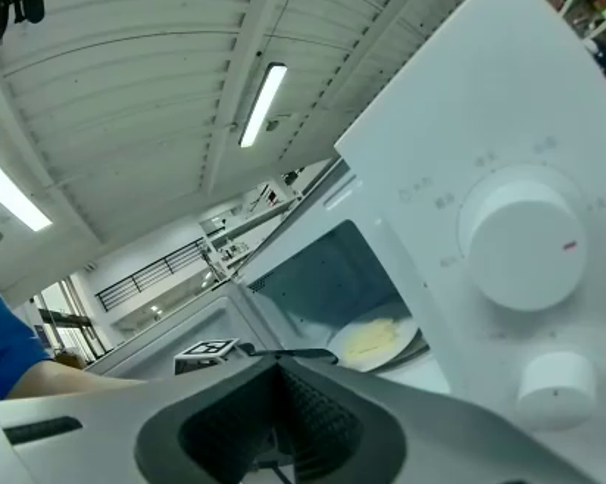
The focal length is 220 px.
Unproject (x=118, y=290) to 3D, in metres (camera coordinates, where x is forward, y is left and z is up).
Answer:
(3.321, 3.505, -0.921)

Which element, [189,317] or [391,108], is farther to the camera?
[189,317]

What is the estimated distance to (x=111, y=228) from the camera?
250.5 cm

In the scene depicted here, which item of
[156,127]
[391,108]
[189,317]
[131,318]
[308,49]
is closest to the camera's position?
[391,108]

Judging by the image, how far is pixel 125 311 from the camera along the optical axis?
3.324 m

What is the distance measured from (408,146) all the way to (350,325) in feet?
1.085

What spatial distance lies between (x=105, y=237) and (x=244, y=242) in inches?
81.98

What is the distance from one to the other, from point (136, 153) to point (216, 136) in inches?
38.77

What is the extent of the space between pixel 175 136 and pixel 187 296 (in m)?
2.943

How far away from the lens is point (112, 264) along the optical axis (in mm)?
3338

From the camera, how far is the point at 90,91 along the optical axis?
1.019 meters

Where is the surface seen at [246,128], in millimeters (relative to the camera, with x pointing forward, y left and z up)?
(2322, 618, 1301)

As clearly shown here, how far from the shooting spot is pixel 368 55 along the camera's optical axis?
2574 millimetres

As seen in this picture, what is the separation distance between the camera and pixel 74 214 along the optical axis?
1612mm

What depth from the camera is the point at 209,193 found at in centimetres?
335.9

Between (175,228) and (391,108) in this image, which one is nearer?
(391,108)

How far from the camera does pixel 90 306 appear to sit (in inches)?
121.89

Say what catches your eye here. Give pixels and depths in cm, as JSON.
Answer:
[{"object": "plate", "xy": [375, 342], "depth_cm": 26.6}]
